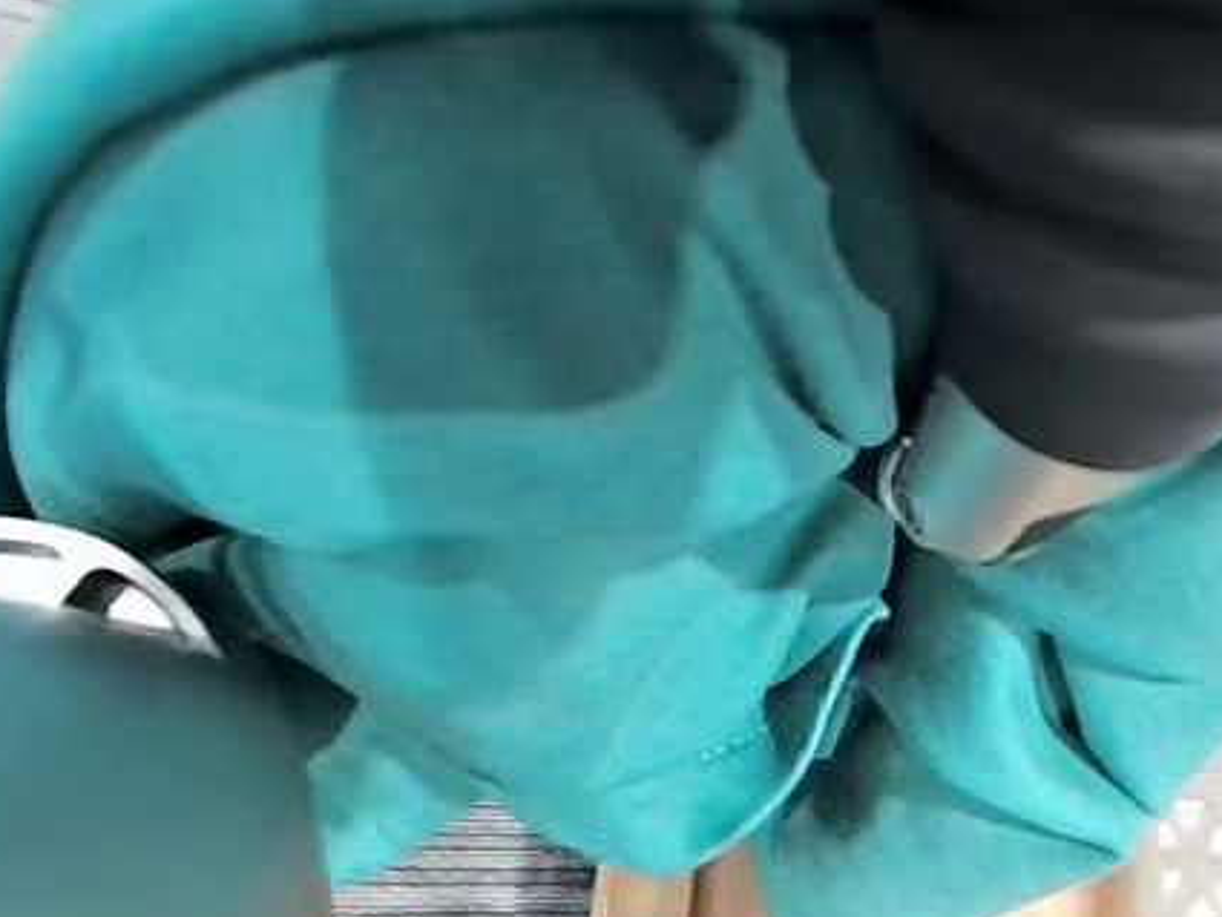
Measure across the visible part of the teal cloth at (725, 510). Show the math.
Actual size ≈ 14.6 cm
Edge pixels: (55, 17), (1145, 820)
Size in the image = √((1145 - 55)² + (820 - 17)²) = 1354 px
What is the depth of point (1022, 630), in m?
0.11
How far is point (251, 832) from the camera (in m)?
0.09
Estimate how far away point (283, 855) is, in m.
0.09
